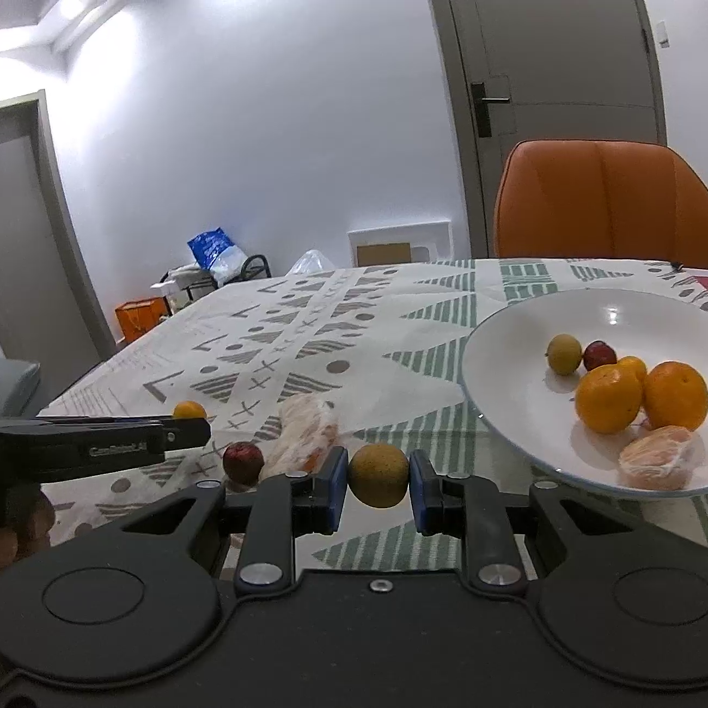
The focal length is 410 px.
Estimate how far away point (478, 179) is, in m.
1.499
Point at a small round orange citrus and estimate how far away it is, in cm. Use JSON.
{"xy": [676, 391], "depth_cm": 17.1}
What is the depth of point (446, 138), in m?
1.447
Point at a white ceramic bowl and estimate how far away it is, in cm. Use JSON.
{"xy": [522, 399], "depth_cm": 23.8}
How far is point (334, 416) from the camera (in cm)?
25.6
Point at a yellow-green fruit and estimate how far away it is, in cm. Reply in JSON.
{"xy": [380, 468], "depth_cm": 11.9}
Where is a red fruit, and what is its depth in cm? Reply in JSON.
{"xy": [240, 461], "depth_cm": 21.9}
